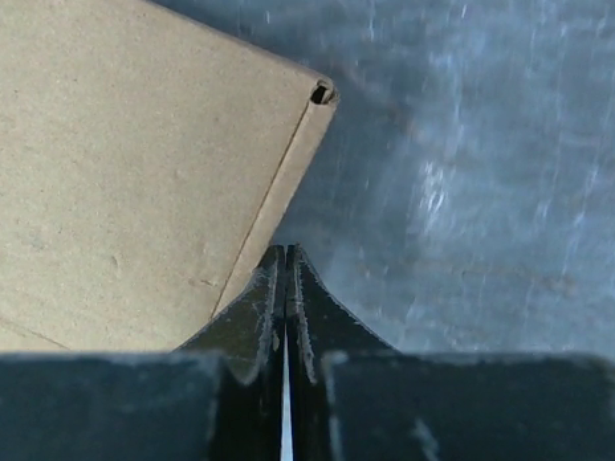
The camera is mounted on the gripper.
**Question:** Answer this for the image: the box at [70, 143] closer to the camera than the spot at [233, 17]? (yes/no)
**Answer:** Yes

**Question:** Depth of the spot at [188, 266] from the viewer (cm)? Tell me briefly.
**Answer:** Roughly 13 centimetres from the viewpoint.

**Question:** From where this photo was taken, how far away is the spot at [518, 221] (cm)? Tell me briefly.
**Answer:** I'd say 18 centimetres.

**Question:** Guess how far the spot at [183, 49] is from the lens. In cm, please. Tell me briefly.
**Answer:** Close to 12 centimetres.

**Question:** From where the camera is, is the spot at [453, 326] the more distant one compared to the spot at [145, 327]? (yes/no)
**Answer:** Yes

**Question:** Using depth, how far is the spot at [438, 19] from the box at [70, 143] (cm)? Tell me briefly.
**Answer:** 12 centimetres or so.

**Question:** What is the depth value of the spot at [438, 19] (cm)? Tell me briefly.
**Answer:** About 16 centimetres.

